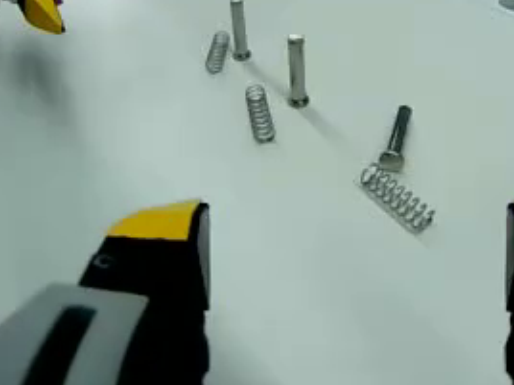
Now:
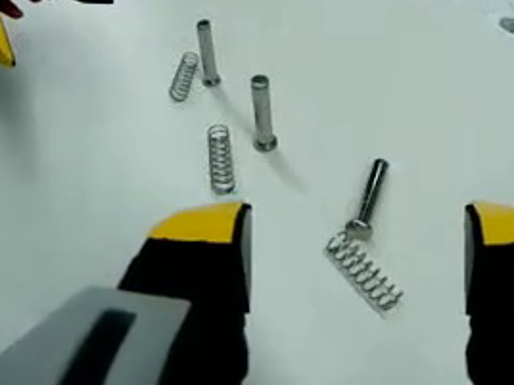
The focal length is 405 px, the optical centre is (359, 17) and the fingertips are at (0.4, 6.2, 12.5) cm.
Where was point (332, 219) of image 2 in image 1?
[364, 156]
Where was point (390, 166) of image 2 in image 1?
[413, 112]
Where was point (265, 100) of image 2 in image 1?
[300, 62]
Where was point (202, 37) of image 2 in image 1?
[235, 15]
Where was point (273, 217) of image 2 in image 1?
[310, 159]
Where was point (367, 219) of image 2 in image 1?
[398, 150]
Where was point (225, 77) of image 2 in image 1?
[254, 52]
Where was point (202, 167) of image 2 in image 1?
[243, 122]
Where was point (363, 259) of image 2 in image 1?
[395, 188]
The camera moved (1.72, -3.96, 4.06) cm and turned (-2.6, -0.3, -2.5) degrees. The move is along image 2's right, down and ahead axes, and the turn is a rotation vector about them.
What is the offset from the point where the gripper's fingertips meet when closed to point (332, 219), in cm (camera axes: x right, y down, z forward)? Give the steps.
In image 1: (364, 156)
Lens distortion: too large to triangulate
Depth ≈ 22.2 cm
Right of the camera ≈ -1.6 cm
Down from the camera ≈ 12.2 cm
From the fingertips = (right, down, depth) - fingertips = (-1.6, 12.2, 22.2) - (0.4, 6.2, 12.5) = (-2.0, 6.0, 9.7) cm
Between the fingers? no
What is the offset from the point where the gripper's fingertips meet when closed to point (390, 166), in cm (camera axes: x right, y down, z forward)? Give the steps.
In image 1: (413, 112)
Lens distortion: small
Without the rotation = (413, 112) rotated by (2.6, 0.3, 2.5) degrees = (411, 95)
Parallax in y = 95 - 166 = -71 px
Pixels from centre = 95 - 17 = 78 px
Depth = (focal length · move down - pixels from centre · move ahead) / parallax = (405 · (-3.96) - 78 · 4.06) / (-71) = (-1603.8 - 316.68) / (-71) = -1920.48 / (-71) = 27.0 cm
Right of the camera ≈ 2.2 cm
Down from the camera ≈ 10.5 cm
From the fingertips = (right, down, depth) - fingertips = (2.2, 10.5, 27.0) - (0.4, 6.2, 12.5) = (1.8, 4.3, 14.5) cm
Between the fingers? no
